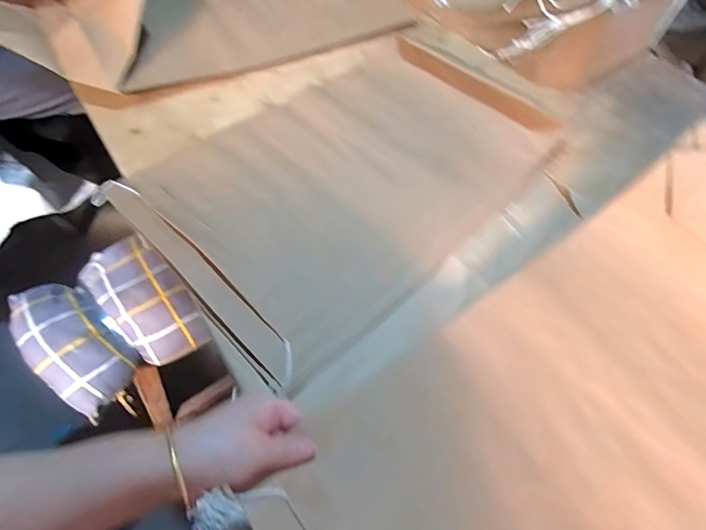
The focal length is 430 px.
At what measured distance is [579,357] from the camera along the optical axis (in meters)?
0.426

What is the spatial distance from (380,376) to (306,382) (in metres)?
0.090

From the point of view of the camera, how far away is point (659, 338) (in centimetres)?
43.7

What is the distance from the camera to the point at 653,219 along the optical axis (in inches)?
18.31

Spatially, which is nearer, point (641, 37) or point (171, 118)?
point (171, 118)

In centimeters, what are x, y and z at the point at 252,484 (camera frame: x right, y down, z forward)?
(-7.5, 16.2, 31.6)

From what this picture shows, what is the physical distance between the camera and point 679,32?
177.7 centimetres

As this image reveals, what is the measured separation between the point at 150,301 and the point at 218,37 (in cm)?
45.3

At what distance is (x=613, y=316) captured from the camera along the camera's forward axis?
0.443m

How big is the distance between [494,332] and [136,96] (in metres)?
0.617

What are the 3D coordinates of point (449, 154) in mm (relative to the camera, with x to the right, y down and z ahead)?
(148, -170, 655)

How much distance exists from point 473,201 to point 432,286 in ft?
0.532

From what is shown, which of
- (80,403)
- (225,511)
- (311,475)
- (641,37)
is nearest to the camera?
(311,475)

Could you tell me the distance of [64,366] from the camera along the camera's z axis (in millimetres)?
613

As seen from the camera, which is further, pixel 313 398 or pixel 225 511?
pixel 225 511

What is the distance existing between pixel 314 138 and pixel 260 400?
1.417ft

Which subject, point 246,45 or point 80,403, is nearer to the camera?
point 80,403

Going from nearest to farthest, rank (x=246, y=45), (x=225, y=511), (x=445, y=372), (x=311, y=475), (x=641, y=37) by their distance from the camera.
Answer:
(x=311, y=475) < (x=445, y=372) < (x=225, y=511) < (x=246, y=45) < (x=641, y=37)

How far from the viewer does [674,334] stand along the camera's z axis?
43.8 centimetres

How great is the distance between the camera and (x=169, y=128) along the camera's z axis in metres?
0.648

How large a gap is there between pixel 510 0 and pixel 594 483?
30.51 inches

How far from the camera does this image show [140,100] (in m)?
0.658

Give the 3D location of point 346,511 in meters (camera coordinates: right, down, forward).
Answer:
(-0.005, 0.189, 0.328)
